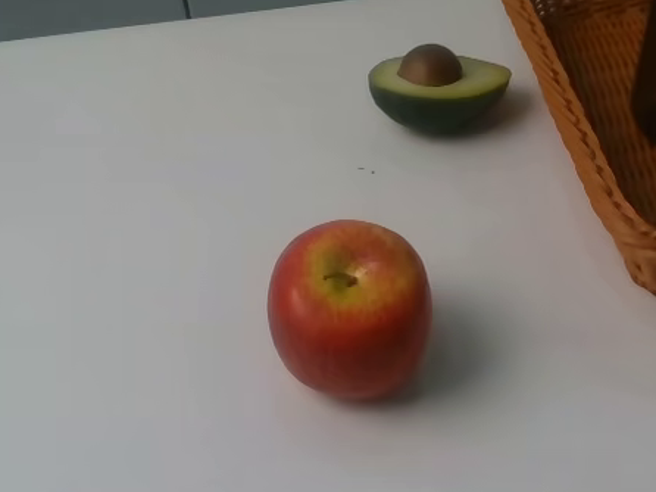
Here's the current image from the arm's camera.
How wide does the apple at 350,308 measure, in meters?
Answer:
about 0.07 meters
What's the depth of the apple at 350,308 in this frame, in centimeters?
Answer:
about 39 centimeters
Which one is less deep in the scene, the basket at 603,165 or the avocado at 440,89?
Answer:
the basket
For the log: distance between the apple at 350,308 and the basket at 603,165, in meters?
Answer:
about 0.15 meters
